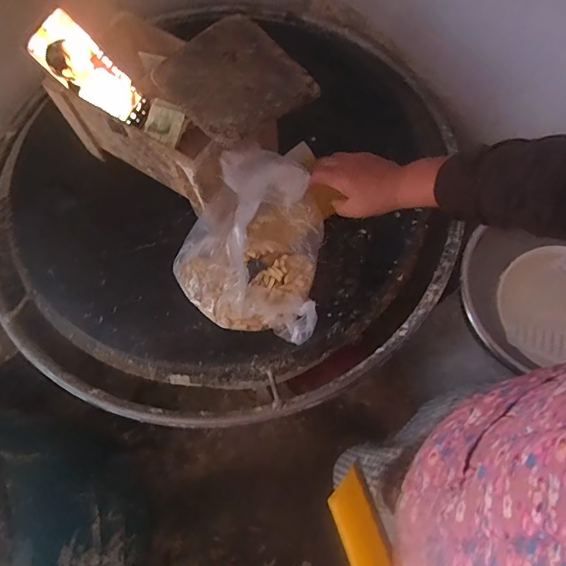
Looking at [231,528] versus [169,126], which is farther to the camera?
[231,528]

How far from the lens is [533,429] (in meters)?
0.26

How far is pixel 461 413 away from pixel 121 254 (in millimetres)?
480

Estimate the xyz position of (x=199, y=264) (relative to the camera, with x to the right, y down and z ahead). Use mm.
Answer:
(-108, -24, 550)

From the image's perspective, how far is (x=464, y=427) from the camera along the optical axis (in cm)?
37.5

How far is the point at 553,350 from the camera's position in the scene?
23.69 inches

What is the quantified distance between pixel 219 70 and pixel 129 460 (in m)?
1.05

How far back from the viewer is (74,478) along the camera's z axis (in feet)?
2.72

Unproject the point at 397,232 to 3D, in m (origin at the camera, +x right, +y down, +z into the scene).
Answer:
(0.166, -0.073, 0.616)

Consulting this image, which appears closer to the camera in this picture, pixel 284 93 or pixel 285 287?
pixel 284 93

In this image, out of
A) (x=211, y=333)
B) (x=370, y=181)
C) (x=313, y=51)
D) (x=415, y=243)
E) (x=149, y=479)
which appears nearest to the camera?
(x=370, y=181)

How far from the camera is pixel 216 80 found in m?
0.53

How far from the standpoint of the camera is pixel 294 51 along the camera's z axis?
744mm

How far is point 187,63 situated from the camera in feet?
1.76

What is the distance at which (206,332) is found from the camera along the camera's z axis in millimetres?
557

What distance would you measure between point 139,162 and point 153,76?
112 mm

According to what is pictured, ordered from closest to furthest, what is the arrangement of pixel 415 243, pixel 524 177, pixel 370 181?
pixel 524 177
pixel 370 181
pixel 415 243

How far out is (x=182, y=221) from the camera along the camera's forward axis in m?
0.60

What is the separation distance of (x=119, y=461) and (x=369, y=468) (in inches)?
33.53

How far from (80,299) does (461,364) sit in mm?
682

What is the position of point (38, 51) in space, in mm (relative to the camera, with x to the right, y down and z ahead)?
(-297, -281, 514)

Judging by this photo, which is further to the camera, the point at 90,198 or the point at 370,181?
the point at 90,198

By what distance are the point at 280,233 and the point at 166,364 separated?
0.754 feet
